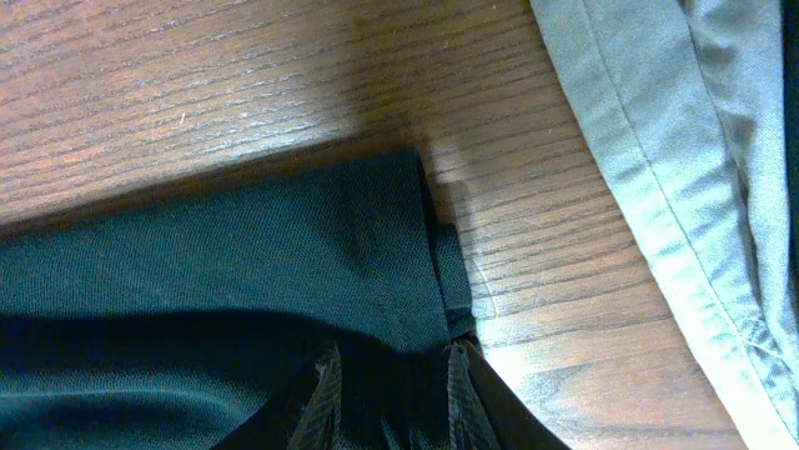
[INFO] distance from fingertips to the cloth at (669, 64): 10.9 cm
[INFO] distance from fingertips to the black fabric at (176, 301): 8.4 cm
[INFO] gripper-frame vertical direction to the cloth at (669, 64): up
